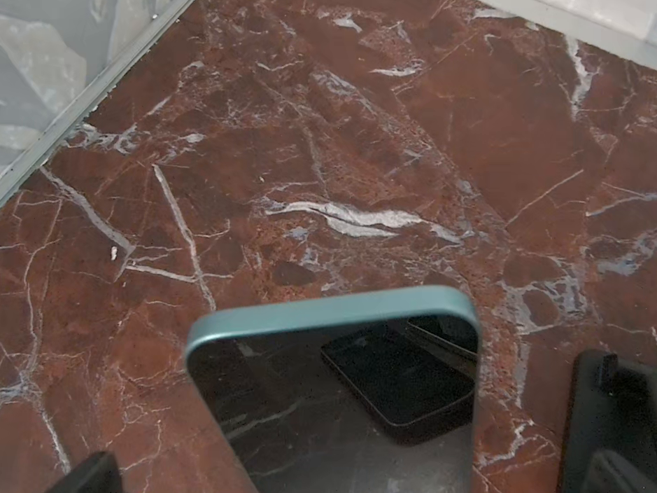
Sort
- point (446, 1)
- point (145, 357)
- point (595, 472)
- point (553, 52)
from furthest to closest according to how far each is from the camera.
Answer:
point (446, 1) → point (553, 52) → point (145, 357) → point (595, 472)

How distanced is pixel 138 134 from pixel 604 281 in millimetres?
321

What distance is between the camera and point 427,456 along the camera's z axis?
147 mm

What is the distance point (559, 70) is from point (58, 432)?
376 mm

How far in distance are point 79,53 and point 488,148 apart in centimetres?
36.1

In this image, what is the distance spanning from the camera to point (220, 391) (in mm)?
122

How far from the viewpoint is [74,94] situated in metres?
0.436

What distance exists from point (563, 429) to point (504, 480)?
3.8 centimetres

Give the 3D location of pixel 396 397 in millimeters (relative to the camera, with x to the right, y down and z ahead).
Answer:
(18, 36, 125)

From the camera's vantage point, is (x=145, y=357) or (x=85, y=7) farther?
(x=85, y=7)

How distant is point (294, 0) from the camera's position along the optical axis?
370mm

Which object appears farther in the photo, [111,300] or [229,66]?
[229,66]

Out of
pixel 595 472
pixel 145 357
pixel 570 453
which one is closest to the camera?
pixel 595 472

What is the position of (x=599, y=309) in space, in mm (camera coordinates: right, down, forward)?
(149, 32, 253)

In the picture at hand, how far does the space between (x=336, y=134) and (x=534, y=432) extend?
0.670ft

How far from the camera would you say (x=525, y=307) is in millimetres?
261

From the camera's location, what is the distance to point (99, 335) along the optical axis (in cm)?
30.0

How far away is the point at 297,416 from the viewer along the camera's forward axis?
0.131 meters

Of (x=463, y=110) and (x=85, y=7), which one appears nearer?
(x=463, y=110)

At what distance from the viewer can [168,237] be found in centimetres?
31.5

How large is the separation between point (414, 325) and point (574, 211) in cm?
21.3

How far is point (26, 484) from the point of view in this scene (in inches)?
10.93

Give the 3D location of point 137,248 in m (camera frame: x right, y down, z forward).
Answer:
(-0.124, 0.000, 0.316)
